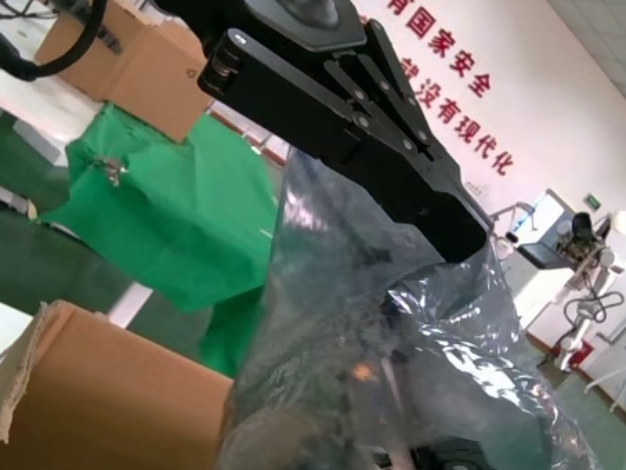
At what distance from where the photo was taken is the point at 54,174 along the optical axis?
250.3 centimetres

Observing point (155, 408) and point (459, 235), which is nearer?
point (459, 235)

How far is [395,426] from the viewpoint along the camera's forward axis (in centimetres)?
14.1

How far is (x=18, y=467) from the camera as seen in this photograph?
0.441 metres

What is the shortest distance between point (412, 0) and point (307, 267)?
602.7 cm

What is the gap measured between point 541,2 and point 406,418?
654.3 cm

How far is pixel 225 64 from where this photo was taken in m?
0.153

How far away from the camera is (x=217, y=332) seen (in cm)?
108.7

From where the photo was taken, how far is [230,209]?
106.1 cm

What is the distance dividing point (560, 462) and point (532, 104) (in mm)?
6663

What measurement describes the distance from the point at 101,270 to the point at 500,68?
17.060 feet

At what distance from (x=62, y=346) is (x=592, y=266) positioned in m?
4.001

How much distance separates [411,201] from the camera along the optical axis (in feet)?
0.567

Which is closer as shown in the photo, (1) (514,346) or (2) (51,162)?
(1) (514,346)

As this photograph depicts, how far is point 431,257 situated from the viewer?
0.179 m

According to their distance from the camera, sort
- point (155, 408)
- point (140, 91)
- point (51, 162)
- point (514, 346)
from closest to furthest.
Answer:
point (514, 346)
point (155, 408)
point (140, 91)
point (51, 162)

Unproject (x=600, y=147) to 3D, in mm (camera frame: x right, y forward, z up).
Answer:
(3558, 6396, 1088)

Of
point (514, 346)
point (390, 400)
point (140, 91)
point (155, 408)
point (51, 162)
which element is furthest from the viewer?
point (51, 162)

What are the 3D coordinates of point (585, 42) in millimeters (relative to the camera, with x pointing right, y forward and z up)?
(3034, 5749, 2155)

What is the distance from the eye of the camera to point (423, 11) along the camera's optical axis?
562.5 cm

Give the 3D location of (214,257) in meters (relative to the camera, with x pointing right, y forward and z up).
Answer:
(-0.172, 0.982, -0.040)

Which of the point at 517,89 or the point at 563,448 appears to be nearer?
the point at 563,448

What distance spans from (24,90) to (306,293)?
45.21 inches
